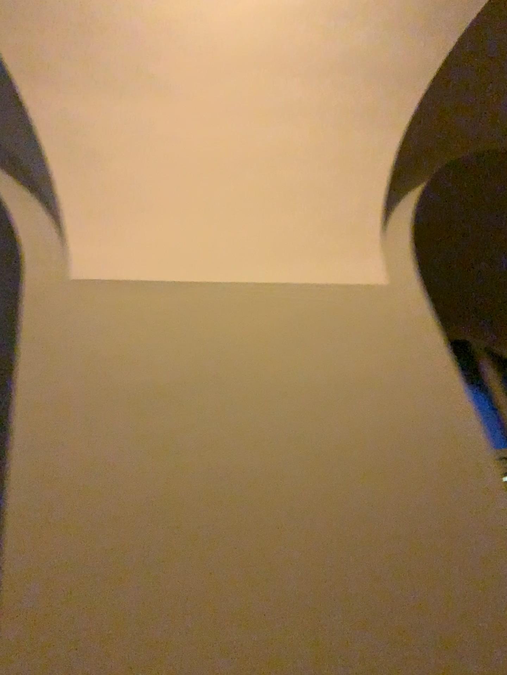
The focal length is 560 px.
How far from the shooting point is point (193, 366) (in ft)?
6.31

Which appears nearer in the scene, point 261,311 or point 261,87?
point 261,311

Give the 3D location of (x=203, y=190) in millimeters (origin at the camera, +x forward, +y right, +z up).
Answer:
(2334, -203, 585)

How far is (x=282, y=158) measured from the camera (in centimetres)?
246

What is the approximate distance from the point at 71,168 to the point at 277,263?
890mm

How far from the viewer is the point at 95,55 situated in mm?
2221

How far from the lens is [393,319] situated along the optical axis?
7.48 feet

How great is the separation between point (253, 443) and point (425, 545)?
616 millimetres

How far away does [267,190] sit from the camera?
95.2 inches

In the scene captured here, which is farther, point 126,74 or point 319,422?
point 126,74

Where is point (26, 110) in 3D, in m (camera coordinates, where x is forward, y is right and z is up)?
(2.17, -0.87, 0.85)

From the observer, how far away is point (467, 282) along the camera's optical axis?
4031 mm

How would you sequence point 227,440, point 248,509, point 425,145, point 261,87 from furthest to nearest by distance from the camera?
point 425,145
point 261,87
point 227,440
point 248,509

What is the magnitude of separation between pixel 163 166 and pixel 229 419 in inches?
43.8

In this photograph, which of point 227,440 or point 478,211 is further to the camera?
point 478,211

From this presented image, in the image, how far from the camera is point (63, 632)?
1.37m

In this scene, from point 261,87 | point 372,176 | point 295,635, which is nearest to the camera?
point 295,635

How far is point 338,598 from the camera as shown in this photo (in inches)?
62.2

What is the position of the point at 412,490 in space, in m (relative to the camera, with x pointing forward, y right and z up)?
(1.84, 0.52, -0.52)

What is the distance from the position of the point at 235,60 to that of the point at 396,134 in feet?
2.68

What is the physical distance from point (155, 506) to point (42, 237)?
110cm

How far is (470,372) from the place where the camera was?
4270 mm

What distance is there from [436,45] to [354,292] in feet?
4.23
